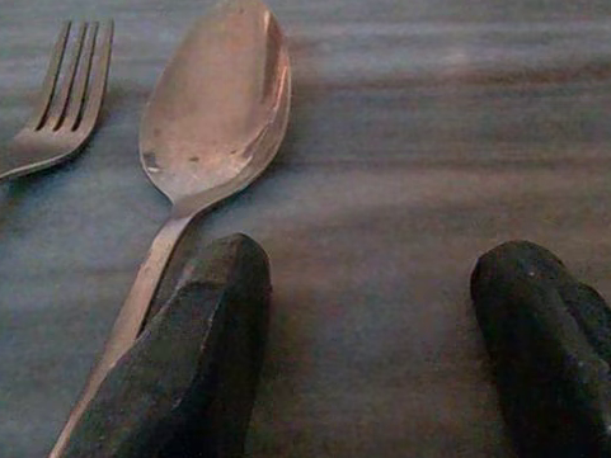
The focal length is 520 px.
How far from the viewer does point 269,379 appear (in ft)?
0.312

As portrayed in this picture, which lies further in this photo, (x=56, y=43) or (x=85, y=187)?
(x=56, y=43)

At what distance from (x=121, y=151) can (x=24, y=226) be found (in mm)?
32

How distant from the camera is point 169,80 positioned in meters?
0.144

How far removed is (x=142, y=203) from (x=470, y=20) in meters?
0.127

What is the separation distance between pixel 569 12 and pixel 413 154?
97 mm

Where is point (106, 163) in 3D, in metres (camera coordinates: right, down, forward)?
(-0.054, -0.018, 0.143)

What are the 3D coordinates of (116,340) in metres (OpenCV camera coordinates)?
(-0.036, 0.022, 0.101)

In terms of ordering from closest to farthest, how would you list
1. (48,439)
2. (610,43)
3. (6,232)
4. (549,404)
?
(549,404) < (48,439) < (6,232) < (610,43)

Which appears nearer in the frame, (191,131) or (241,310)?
(241,310)

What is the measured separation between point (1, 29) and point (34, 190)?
10.7 centimetres

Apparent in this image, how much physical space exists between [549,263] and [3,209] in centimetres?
12.8

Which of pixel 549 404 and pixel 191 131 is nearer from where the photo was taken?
pixel 549 404

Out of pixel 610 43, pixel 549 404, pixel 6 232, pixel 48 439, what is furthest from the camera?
pixel 610 43

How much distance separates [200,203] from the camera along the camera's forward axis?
0.409ft

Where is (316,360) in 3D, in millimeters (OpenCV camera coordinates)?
(2, 25, 97)

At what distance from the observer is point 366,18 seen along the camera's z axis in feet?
0.608

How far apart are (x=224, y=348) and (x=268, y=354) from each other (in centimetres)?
2.9

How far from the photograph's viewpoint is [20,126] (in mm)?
160

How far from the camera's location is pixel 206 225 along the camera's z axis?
4.90 inches

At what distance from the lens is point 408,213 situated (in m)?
0.120

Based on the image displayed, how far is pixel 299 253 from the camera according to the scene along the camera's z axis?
0.378ft

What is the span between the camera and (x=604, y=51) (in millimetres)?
158
